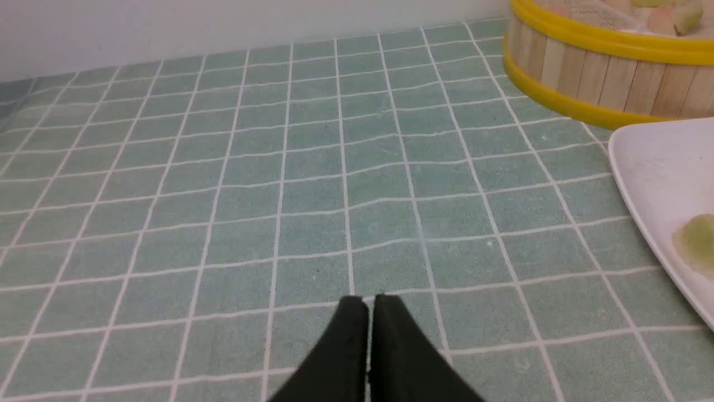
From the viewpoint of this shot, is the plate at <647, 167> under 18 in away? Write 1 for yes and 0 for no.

1

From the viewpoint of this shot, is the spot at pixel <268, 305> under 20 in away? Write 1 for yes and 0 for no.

1

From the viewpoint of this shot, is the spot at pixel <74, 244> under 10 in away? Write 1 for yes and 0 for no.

0

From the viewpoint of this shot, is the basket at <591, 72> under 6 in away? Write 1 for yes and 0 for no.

0

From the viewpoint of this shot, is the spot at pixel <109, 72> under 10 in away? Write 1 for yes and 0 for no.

0

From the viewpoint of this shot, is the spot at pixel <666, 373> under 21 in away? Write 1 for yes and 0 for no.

1

